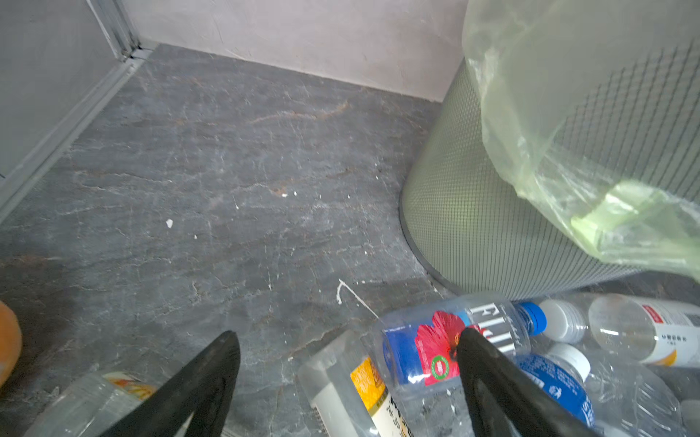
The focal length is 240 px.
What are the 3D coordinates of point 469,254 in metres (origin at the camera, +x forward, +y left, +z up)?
(0.250, -0.123, -0.043)

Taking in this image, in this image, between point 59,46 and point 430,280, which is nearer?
point 430,280

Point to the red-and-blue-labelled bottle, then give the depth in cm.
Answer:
(435, 352), 19.7 cm

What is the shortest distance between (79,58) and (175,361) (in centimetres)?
44.0

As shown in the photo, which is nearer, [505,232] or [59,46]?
[505,232]

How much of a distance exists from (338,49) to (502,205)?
398 millimetres

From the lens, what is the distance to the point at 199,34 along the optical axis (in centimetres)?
43.1

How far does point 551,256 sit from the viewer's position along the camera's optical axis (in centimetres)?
20.9

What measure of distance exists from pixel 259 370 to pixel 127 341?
4.67 inches

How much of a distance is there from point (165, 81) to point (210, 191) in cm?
22.4

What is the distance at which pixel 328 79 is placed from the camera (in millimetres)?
470

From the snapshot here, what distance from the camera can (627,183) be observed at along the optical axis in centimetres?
12.4

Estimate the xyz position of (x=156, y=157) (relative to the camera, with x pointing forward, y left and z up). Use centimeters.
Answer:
(31.4, 24.8, 6.2)

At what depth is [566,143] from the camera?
133mm

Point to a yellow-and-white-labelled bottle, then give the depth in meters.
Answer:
(364, 393), 0.184 meters

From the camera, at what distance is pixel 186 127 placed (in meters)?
0.35

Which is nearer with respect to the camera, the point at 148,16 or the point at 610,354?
the point at 610,354

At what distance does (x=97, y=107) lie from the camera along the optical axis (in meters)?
0.34

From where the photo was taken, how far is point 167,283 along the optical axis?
24.5cm
